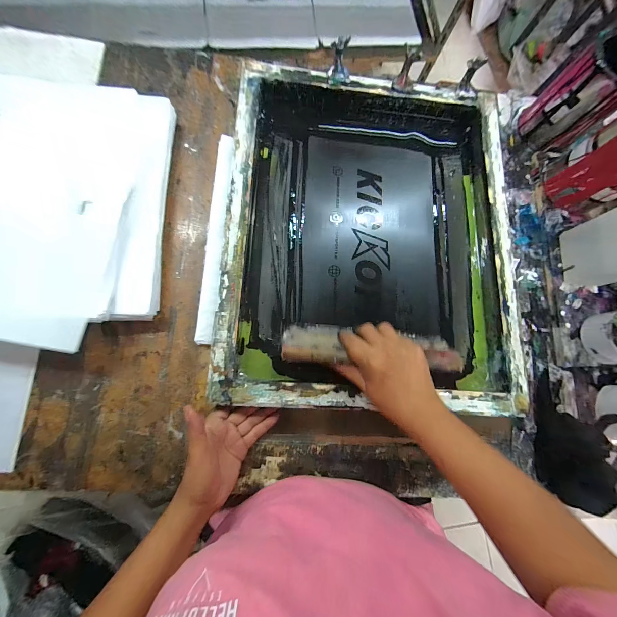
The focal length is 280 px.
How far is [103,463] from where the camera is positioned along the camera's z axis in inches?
15.33

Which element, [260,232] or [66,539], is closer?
[260,232]

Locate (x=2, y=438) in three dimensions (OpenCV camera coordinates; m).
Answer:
(-0.408, 0.173, 0.377)

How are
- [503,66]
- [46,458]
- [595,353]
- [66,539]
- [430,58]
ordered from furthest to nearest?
1. [503,66]
2. [430,58]
3. [66,539]
4. [595,353]
5. [46,458]

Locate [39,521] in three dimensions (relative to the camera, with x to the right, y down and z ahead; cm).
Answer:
(-88.8, 70.1, 93.2)

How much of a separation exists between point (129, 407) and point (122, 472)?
0.283ft

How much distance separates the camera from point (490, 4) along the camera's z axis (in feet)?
5.359

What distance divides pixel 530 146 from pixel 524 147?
1.1 centimetres

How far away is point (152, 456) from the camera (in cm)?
39.9

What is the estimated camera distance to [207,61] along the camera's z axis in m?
0.531

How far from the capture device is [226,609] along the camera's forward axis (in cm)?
19.9

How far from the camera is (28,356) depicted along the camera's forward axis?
402 millimetres

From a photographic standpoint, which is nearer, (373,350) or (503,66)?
(373,350)

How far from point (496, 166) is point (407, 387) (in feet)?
1.407

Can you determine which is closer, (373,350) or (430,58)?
(373,350)

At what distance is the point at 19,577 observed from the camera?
89.4 centimetres

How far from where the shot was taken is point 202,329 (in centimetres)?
41.9

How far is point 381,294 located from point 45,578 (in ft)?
4.408

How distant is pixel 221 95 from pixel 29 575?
1.482 m

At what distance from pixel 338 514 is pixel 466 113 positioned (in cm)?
68.2

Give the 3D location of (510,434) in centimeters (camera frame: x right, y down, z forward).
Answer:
(32.1, 20.0, 44.9)

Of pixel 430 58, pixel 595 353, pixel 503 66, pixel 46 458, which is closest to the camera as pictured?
pixel 46 458

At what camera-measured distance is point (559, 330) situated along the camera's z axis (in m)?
0.474
